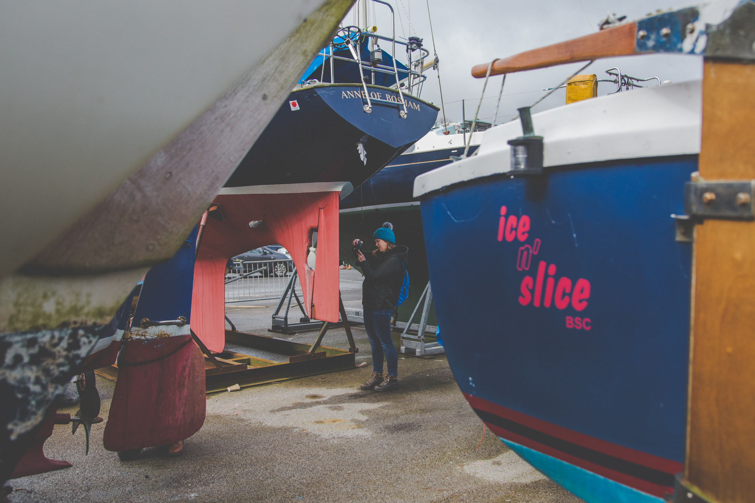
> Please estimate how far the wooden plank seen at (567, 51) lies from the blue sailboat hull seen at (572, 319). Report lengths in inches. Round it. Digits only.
35
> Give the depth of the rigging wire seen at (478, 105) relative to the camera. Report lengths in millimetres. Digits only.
2666
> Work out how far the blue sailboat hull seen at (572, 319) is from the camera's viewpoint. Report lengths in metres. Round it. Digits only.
2.33
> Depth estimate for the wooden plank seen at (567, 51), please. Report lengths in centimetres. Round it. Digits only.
232
